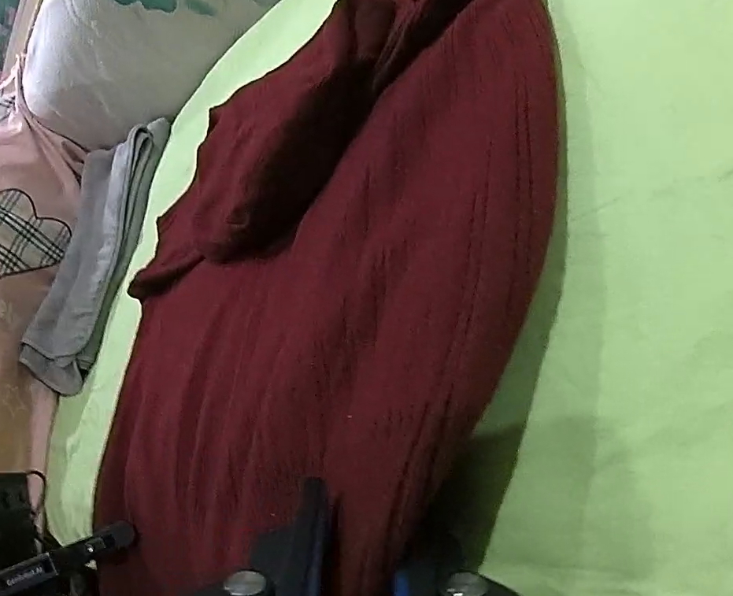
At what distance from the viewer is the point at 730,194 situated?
9.3 centimetres

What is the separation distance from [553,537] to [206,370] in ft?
0.808

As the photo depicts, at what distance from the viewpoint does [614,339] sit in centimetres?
10.6

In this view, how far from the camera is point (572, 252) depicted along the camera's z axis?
125mm

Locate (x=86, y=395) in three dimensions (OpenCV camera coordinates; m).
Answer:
(-0.410, 0.131, 0.614)

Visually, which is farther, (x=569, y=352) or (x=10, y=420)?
(x=10, y=420)

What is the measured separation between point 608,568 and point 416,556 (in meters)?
0.043

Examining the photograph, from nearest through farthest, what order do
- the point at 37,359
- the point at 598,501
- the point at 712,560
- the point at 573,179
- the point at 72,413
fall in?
the point at 712,560 < the point at 598,501 < the point at 573,179 < the point at 72,413 < the point at 37,359

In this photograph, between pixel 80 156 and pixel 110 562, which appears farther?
pixel 80 156

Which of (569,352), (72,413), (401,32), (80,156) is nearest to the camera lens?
(569,352)

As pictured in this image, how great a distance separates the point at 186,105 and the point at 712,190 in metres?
0.836

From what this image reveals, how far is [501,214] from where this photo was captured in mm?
129

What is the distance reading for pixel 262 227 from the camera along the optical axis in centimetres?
31.7

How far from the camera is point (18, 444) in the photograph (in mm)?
646

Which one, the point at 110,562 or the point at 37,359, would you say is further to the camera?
the point at 37,359

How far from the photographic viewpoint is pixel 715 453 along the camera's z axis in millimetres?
77

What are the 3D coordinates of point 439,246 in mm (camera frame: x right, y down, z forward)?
(21, -15, 138)

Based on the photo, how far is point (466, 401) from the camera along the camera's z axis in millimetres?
107

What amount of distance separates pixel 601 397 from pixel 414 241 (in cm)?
7.5

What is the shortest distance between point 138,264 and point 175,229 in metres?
0.226

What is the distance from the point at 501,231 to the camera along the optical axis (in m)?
0.127

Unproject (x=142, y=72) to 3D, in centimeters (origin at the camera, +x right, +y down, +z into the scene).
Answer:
(-38.2, -40.9, 72.2)

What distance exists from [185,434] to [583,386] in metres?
0.243
